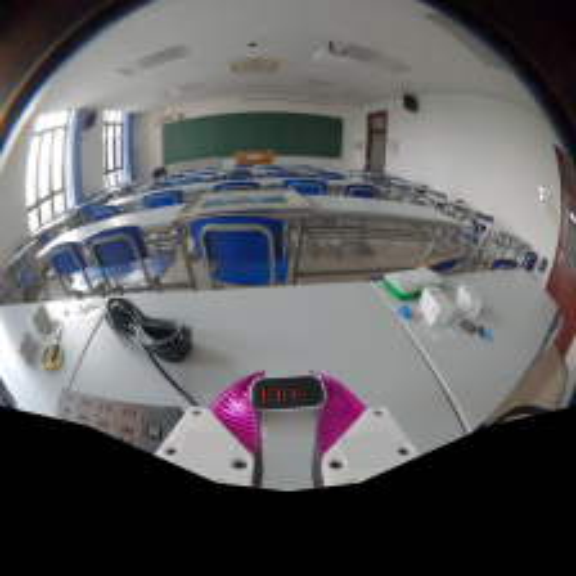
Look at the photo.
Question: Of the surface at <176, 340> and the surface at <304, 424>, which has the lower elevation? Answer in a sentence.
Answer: It's the surface at <176, 340>.

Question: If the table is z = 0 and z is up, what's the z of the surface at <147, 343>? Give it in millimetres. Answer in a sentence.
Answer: Its height is 38 millimeters.

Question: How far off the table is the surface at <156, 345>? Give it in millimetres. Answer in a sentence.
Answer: It's 39 millimeters up.

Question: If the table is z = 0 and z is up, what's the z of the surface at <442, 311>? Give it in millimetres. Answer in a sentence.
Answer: Its height is 33 millimeters.

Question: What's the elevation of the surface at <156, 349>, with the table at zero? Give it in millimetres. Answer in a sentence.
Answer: It's 32 millimeters up.

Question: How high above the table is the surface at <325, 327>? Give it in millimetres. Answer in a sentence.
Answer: It's 0 millimeters up.

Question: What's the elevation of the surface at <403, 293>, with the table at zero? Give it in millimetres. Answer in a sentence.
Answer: Its height is 16 millimeters.

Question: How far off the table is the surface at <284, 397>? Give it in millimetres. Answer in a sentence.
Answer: It's 156 millimeters up.

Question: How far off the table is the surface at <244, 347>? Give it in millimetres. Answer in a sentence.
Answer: Its height is 0 millimeters.

